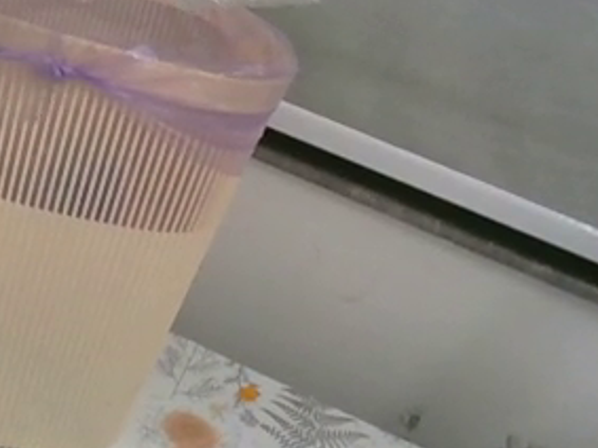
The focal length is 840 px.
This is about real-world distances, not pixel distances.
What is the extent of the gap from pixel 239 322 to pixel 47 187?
48.1cm

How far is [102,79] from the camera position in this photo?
418 mm

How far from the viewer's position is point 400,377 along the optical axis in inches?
34.64

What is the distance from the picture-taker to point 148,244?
1.594ft

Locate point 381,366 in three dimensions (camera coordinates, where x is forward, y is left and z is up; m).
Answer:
(0.880, -0.083, -0.149)

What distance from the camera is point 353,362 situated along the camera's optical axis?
0.885m

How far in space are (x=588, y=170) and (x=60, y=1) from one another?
472 millimetres

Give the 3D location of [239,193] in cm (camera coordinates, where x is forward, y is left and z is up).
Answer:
(84.6, 6.1, 3.1)

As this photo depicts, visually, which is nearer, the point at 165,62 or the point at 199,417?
the point at 165,62

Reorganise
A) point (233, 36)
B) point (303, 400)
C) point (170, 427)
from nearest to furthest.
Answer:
point (233, 36) → point (170, 427) → point (303, 400)

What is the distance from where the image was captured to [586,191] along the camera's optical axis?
0.778 metres

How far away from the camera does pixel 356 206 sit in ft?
2.717

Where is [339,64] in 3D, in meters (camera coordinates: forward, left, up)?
(0.774, -0.034, 0.144)

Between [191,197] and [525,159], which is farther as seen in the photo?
[525,159]

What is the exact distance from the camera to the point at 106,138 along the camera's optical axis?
1.407ft

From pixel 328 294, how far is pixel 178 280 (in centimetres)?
35.5

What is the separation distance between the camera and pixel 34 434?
21.46 inches

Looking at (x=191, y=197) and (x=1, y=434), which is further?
(x=1, y=434)

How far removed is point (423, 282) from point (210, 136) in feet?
1.404

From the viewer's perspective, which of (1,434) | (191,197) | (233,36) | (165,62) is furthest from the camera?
(233,36)

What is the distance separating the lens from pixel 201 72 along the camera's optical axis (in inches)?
17.28

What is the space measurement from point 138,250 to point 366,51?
36.1cm

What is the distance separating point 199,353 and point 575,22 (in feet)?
1.391
